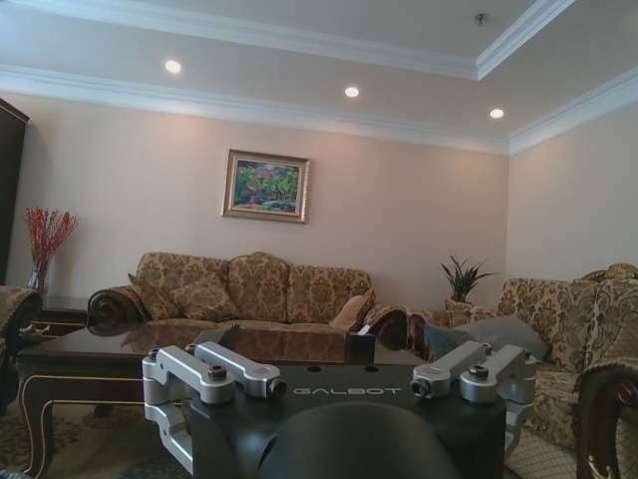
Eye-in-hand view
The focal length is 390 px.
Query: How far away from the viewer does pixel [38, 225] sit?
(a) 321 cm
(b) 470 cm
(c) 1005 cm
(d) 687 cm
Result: a
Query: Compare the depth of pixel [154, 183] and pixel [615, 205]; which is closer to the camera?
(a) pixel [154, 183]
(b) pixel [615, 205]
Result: b
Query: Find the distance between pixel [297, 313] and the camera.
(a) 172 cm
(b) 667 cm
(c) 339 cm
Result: c
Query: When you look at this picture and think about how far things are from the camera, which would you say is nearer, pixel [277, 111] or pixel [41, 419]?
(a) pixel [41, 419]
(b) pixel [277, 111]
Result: a
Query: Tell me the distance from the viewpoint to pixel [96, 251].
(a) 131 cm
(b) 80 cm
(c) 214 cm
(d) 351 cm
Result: d
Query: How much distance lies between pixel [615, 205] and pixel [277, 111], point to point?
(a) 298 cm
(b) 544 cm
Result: a
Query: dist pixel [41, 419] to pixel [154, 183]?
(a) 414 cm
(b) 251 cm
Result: b
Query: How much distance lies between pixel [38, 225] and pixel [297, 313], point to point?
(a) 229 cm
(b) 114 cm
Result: a
